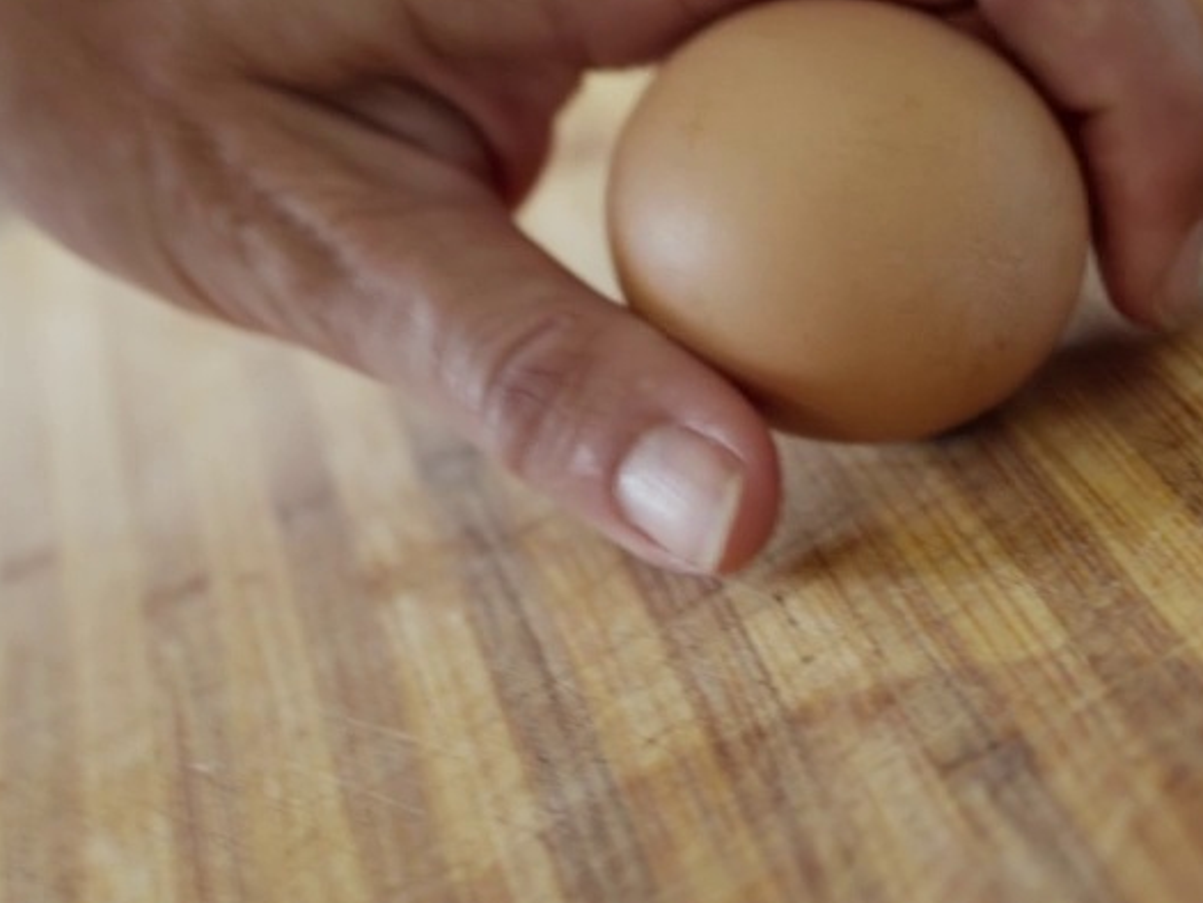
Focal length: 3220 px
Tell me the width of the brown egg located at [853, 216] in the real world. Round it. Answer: I'd say 4 cm.
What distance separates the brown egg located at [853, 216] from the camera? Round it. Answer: It's about 31 cm away.
